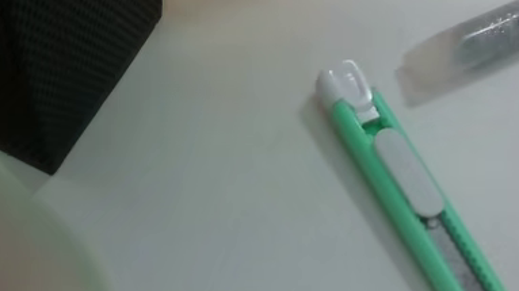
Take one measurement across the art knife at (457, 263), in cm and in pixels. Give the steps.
Real size ≈ 1.7 cm
Edge pixels: (425, 283), (480, 250)
Apparent size = sqrt((480 - 425)^2 + (283 - 250)^2) = 64 px
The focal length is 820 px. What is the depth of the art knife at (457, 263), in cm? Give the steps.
Distance from the camera = focal length * real size / apparent size = 820 * 1.7 / 64 = 21.8 cm
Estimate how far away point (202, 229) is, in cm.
24.6
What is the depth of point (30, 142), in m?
0.241
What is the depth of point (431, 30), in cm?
27.9
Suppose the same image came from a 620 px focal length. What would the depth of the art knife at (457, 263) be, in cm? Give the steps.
Distance from the camera = focal length * real size / apparent size = 620 * 1.7 / 64 = 16.5 cm
